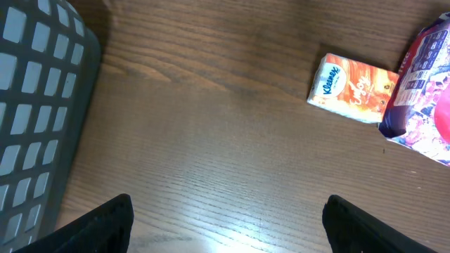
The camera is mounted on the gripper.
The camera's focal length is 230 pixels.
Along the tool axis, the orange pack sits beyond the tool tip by 15.4 centimeters.
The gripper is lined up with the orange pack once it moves 12.9 centimeters to the right and 0.9 centimeters up.
